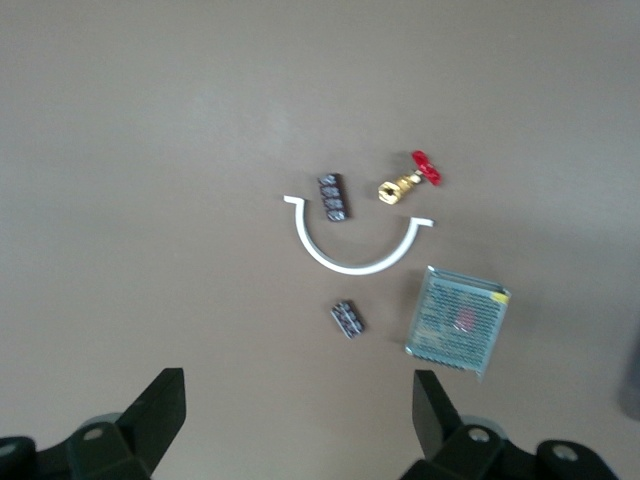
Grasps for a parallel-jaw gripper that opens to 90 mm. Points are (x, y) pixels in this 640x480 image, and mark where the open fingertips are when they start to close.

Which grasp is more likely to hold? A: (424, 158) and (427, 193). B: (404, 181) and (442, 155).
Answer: B

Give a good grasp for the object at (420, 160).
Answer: [[411, 177], [435, 160]]

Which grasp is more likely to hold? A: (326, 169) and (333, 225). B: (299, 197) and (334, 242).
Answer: A

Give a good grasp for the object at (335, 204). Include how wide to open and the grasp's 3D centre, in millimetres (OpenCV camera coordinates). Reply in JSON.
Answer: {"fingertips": [[317, 201], [350, 193]], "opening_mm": 46, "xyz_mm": [15, -64, 531]}

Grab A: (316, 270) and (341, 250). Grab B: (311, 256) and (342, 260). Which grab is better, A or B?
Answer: A

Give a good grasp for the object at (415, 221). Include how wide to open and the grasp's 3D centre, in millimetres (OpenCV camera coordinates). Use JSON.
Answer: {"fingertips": [[346, 277], [349, 257]], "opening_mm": 28, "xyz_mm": [35, 32, 546]}

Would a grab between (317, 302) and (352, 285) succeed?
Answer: No

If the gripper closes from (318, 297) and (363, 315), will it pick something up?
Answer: No

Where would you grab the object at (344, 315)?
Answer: [[334, 324], [362, 308]]

